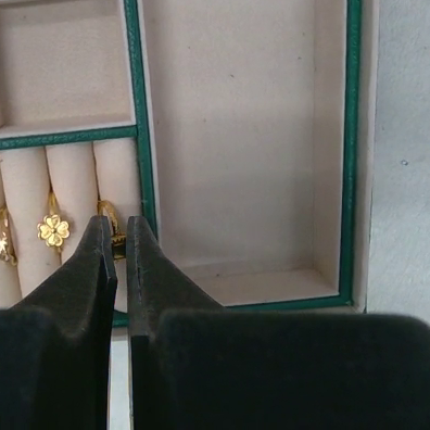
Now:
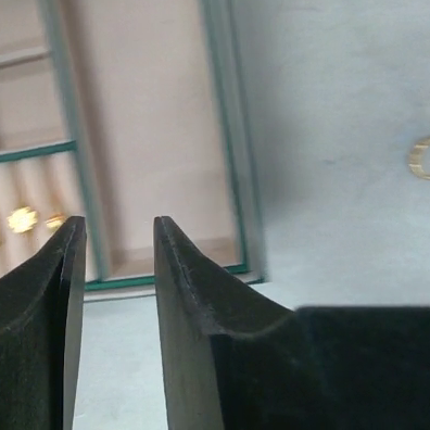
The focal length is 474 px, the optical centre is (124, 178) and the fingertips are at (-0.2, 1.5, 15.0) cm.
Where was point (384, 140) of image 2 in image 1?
out of view
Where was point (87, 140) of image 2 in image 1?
[152, 121]
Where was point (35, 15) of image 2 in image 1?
out of view
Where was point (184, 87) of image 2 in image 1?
[286, 58]
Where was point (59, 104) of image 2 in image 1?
[120, 67]
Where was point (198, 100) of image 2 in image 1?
[302, 77]
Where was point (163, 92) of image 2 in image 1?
[259, 63]
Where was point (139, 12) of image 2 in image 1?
out of view
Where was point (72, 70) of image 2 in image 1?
[141, 18]
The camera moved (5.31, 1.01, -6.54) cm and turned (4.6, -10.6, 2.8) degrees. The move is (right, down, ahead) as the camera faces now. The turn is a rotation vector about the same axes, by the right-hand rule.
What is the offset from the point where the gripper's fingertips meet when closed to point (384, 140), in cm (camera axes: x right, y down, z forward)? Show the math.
Match in image 1: out of view, so can't triangulate
Depth ≈ 24.2 cm
Right of the camera = (x - centre x) × depth / focal length = (384 - 124) × 24.2 / 474 = 13.3 cm
Down from the camera = (y - centre y) × depth / focal length = (140 - 178) × 24.2 / 474 = -1.9 cm
From the fingertips = (right, down, depth) - fingertips = (13.3, -1.9, 24.2) - (-0.2, 1.5, 15.0) = (13.5, -3.4, 9.2) cm
Between the fingers? no
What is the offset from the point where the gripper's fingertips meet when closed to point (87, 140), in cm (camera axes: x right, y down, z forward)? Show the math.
Match in image 1: (152, 121)
Lens distortion: small
Without the rotation = (152, 121) rotated by (-4.6, 10.6, -2.8) degrees = (240, 155)
Shift in x = 240 - 87 = 153 px
Pixels from centre = 240 - 124 = 116 px
Depth = (focal length × move right - pixels from centre × move ahead) / shift = (474 × 5.31 - 116 × (-6.54)) / 153 = (2516.94 - (-758.64)) / 153 = 3275.58 / 153 = 21.4 cm
Right of the camera = (x - centre x) × depth / focal length = (87 - 124) × 21.4 / 474 = -1.7 cm
Down from the camera = (y - centre y) × depth / focal length = (140 - 178) × 21.4 / 474 = -1.7 cm
From the fingertips = (right, down, depth) - fingertips = (-1.7, -1.7, 21.4) - (-0.2, 1.5, 15.0) = (-1.5, -3.2, 6.4) cm
Between the fingers? no
